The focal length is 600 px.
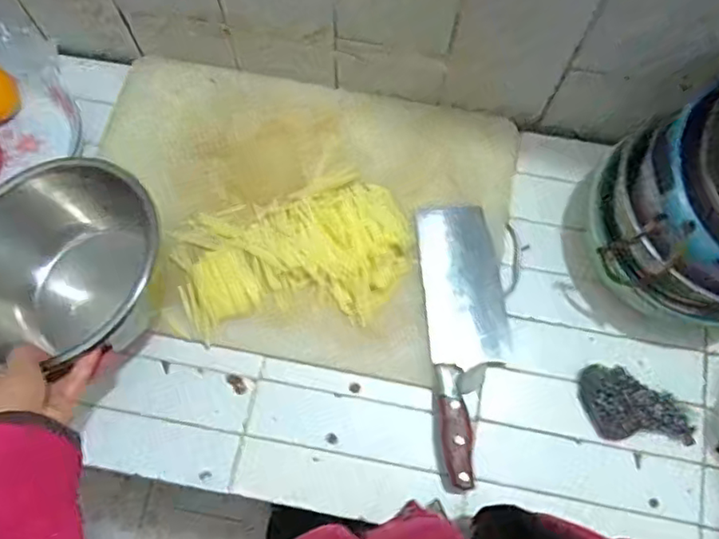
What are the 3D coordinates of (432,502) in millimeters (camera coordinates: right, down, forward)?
(75, 238, 608)

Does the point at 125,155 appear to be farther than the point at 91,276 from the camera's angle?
Yes

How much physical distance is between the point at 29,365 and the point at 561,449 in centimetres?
51.7

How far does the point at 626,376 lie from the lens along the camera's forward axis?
2.064ft

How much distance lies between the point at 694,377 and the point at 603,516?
18.2cm

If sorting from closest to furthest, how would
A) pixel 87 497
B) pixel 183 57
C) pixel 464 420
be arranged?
pixel 464 420
pixel 183 57
pixel 87 497

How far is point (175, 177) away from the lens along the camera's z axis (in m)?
0.706

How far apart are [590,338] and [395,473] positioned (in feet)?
0.859

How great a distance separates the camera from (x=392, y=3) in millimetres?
599

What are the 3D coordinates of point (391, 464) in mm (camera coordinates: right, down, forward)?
(33, 204, 623)

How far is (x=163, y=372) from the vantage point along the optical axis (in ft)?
2.143

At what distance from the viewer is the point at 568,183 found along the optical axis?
2.313ft

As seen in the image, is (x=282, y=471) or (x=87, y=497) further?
(x=87, y=497)

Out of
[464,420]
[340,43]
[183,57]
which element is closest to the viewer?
[464,420]

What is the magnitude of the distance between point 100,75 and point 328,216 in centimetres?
36.1

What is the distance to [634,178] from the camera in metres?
0.582

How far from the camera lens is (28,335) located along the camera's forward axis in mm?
588

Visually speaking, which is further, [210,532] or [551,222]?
[210,532]

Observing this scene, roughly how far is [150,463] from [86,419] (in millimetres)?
82

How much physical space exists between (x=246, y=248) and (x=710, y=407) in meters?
0.529

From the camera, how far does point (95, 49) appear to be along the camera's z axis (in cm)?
74.0

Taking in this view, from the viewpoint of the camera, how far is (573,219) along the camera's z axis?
2.272 feet

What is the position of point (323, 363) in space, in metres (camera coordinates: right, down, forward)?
(-0.039, 0.102, 0.650)
